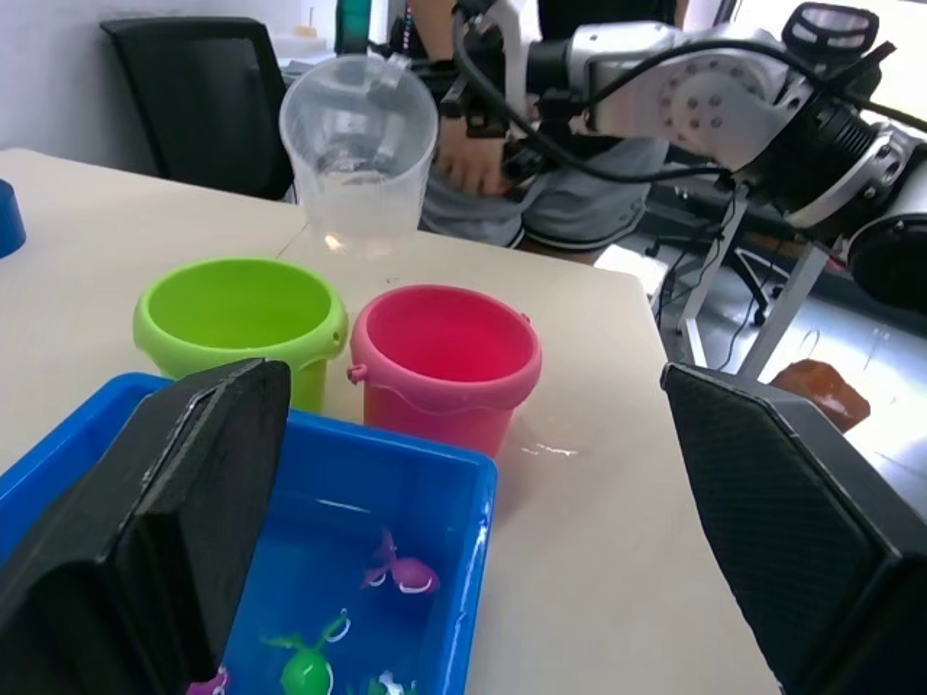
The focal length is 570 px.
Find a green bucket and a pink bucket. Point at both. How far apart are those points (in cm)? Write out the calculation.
Green bucket: pixel (194, 314), depth ≈ 35.4 cm
Pink bucket: pixel (426, 394), depth ≈ 29.0 cm
Difference in the image plane ≈ 15.5 cm
Depth difference = 35.4 - 29.0 = 6.4 cm
Total distance = √(difference in the image plane² + depth difference²) = √(15.5² + 6.4²) = 16.8 cm
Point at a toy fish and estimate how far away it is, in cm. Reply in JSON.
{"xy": [307, 674], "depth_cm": 23.1}
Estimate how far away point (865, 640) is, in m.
0.060
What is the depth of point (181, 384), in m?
0.077
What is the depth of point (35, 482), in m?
0.229
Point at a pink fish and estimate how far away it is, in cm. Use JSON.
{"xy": [413, 578], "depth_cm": 28.1}
